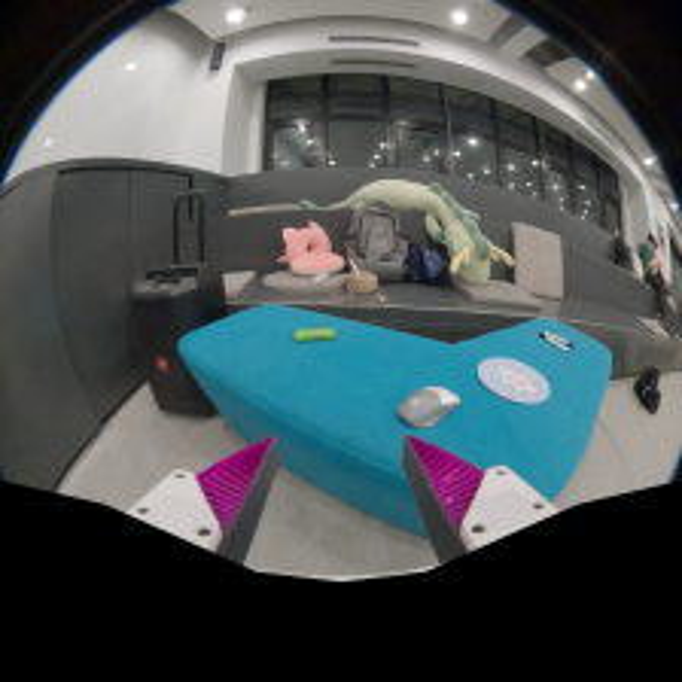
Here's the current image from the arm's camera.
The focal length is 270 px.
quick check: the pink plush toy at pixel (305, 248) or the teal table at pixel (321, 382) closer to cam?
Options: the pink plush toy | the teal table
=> the teal table
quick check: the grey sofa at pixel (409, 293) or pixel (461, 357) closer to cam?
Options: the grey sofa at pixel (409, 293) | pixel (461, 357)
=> pixel (461, 357)
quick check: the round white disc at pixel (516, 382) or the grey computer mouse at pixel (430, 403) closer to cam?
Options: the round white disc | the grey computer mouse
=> the grey computer mouse
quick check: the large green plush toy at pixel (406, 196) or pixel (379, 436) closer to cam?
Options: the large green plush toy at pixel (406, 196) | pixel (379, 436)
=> pixel (379, 436)
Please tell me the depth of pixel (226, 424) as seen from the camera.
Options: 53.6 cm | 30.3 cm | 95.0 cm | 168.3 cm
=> 95.0 cm
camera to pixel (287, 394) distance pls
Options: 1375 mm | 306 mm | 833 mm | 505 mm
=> 505 mm
